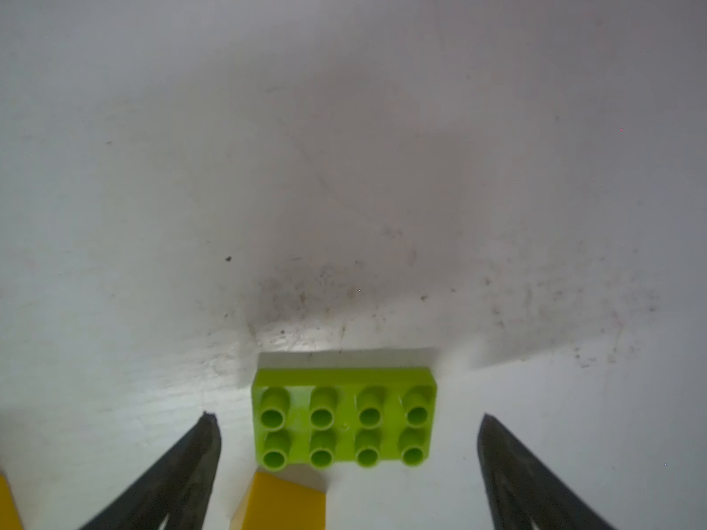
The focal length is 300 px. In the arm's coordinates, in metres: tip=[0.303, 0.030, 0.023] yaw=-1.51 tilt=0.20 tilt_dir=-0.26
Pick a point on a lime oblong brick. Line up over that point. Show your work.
Lime oblong brick: pixel (344, 418)
Going straight down, the gripper lands at: (343, 411)
Offset right in the picture ≈ 0.000 m
Offset up in the picture ≈ -0.003 m
Picture right, in the arm's axes = (cos(yaw), sin(yaw)) = (cos(-1.51), sin(-1.51)) = (0.061, -0.998)
Picture up, in the arm's axes = (-sin(yaw), cos(yaw)) = (0.998, 0.061)
Move = offset right × picture right + offset up × picture up = 0.000 × (0.061, -0.998) + (-0.003) × (0.998, 0.061) = (-0.003, 0.000) m
New position = tip + move = (0.303, 0.030) + (-0.003, 0.000) = (0.300, 0.030) m
Length of the move = √((-0.003)² + 0.000²) = 0.003 m
Lined up already (within 0.02 m)? 0.003 < 0.02, so yes
